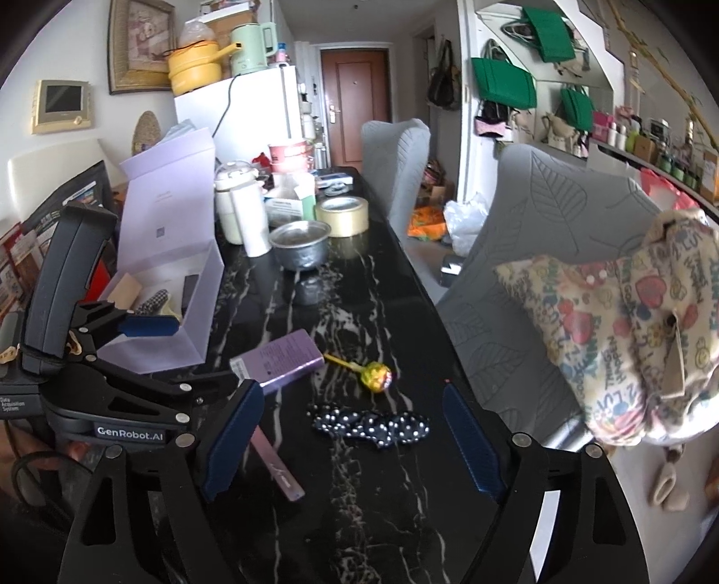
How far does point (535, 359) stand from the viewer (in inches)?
12.34

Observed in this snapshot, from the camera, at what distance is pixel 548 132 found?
1.433 m

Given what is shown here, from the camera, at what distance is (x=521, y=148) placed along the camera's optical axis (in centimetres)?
35.3

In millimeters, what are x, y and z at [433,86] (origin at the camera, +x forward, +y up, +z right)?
(1566, 1700, 616)

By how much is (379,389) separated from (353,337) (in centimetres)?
8.2

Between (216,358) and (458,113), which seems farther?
(458,113)

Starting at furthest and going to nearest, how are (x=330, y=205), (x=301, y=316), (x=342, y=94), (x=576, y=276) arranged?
(x=342, y=94) > (x=330, y=205) > (x=301, y=316) > (x=576, y=276)

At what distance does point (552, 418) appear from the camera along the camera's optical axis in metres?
0.260

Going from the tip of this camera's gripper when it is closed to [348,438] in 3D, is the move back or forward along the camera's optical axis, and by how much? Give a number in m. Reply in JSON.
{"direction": "forward", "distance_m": 0.089}

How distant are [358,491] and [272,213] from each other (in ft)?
1.692

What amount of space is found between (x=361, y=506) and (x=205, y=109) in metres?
1.227

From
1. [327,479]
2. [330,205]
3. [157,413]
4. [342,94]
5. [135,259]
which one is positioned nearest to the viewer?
[157,413]

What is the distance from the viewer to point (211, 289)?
1.189ft

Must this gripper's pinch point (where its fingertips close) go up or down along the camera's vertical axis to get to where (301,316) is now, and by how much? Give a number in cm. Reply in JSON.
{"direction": "up", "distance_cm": 2.5}

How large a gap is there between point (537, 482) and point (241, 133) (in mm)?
1171

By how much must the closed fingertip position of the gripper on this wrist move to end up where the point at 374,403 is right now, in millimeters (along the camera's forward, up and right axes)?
(114, -52, 18)

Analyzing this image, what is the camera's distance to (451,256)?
158.6 centimetres

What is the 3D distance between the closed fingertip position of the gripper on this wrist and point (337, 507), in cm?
12.4

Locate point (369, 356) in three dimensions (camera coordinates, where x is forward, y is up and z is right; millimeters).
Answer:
(287, -52, 17)

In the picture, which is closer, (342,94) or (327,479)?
(327,479)

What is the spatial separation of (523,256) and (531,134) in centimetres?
192.9

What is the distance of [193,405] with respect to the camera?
0.416 ft

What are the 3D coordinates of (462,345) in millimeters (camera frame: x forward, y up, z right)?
(462, -68, 194)

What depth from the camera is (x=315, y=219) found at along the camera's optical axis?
530 mm

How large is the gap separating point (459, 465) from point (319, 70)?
405.7 cm

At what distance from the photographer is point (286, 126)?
0.882 m

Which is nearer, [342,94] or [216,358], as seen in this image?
[216,358]
